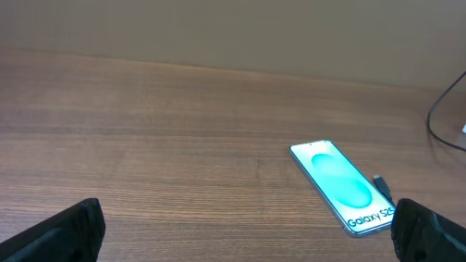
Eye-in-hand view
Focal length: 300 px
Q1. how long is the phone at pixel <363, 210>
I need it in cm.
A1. 14.3 cm

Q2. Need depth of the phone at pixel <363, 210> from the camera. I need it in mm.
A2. 326 mm

